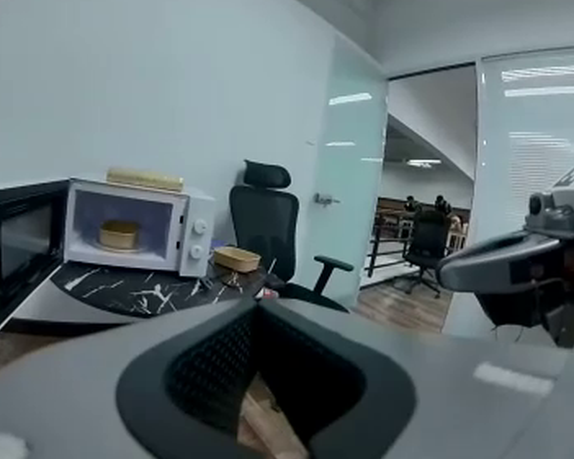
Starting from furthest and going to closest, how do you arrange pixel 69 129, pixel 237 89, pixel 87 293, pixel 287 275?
pixel 287 275 > pixel 237 89 > pixel 69 129 > pixel 87 293

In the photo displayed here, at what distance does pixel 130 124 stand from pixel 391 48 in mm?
2575

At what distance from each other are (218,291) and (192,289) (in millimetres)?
75

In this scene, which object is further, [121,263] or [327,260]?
[327,260]

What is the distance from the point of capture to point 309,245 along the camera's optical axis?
1948 millimetres

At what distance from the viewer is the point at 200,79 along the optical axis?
1.13 metres

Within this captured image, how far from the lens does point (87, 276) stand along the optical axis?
0.55 m

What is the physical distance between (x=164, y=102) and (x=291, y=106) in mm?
872

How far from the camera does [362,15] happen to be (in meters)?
1.97

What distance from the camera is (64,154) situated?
2.716 feet

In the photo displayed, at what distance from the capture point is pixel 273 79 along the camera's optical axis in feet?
4.68

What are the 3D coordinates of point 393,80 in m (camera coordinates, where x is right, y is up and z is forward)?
(1.166, 1.515, 2.216)

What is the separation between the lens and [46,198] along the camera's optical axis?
39.6 cm

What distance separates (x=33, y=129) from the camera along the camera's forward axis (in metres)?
0.70

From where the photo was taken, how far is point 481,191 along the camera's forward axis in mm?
1716

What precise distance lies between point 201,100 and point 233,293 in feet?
3.44

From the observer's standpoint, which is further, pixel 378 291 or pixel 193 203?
pixel 378 291

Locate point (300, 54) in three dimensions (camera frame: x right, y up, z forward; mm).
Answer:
(122, 1260, 1512)

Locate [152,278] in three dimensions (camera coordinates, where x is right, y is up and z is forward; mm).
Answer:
(-383, -154, 663)

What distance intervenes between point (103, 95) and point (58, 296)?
3.142 feet

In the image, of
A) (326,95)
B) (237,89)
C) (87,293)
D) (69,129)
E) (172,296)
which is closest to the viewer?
(87,293)

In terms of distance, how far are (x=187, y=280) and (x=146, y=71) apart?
41.25 inches

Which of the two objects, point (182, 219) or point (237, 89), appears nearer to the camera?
point (182, 219)
